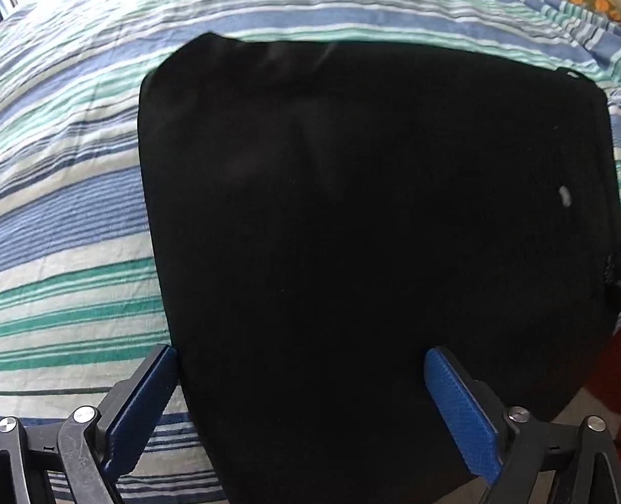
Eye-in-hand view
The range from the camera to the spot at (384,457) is 101 millimetres.
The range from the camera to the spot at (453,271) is 125 millimetres.
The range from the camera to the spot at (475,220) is 131 millimetres.
